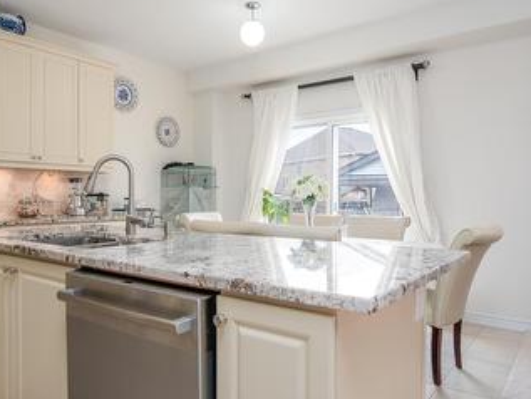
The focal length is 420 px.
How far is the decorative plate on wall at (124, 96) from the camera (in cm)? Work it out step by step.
Opposite edges: (125, 77), (125, 111)
Actual size ≈ 38.6 cm
Apparent size = 111 - 77 = 34 px
Distance = focal length · actual size / apparent size = 420 · 38.6 / 34 = 476.8 cm
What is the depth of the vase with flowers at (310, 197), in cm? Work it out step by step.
Opposite edges: (309, 174), (309, 226)
Actual size ≈ 36.2 cm
Apparent size = 226 - 174 = 52 px
Distance = focal length · actual size / apparent size = 420 · 36.2 / 52 = 292.4 cm
